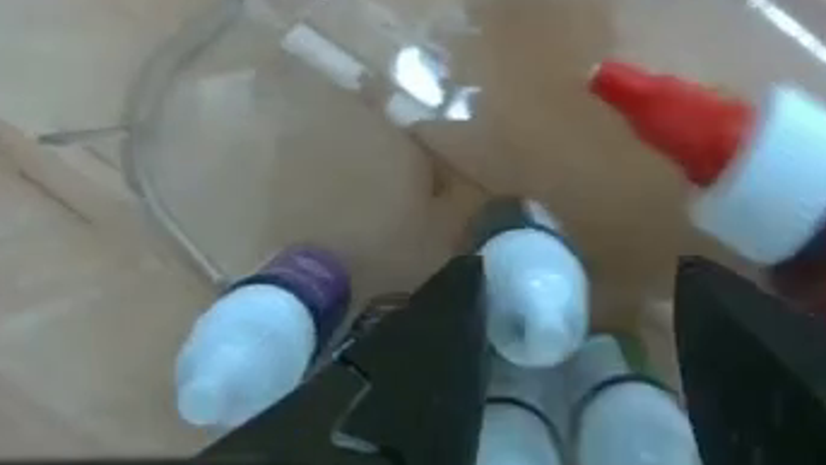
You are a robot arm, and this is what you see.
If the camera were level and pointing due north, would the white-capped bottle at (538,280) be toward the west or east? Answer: east
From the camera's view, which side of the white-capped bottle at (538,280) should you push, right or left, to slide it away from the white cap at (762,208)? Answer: right
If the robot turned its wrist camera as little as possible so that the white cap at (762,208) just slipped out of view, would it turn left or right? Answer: left
